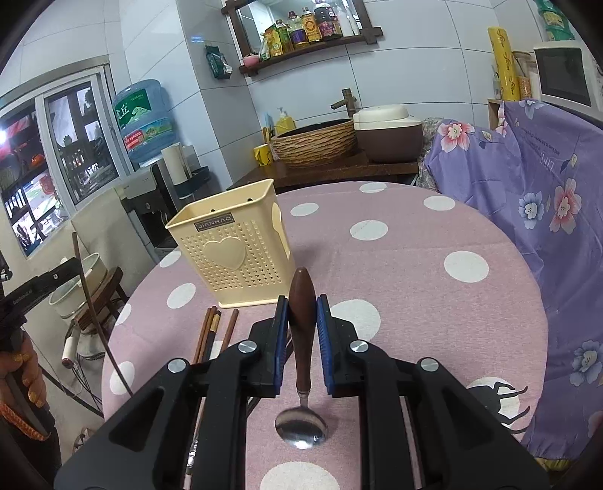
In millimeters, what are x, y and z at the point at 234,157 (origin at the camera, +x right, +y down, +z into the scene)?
(-328, -413, 1035)

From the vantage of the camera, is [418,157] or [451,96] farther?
[451,96]

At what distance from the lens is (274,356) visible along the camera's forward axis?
76 millimetres

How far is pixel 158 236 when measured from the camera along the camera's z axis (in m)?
1.053

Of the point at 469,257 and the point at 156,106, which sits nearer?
the point at 469,257

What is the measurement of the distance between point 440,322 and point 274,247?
214 millimetres

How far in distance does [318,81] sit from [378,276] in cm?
110.1

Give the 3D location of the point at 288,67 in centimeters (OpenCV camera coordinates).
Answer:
(-7.2, -93.0, 96.6)

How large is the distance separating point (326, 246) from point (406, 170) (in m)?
0.479

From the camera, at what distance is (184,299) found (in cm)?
38.3

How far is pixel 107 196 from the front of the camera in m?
0.834

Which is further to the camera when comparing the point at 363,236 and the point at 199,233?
the point at 363,236

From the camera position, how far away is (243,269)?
29.2 centimetres

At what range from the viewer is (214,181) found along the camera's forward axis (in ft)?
3.490

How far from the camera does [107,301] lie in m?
0.492

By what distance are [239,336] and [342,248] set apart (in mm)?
218

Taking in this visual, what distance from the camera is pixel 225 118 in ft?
3.140

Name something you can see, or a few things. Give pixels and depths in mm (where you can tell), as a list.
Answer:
- purple flowered cloth (547, 189)
- metal spoon (302, 324): 112 mm
- table (415, 302): 255 mm
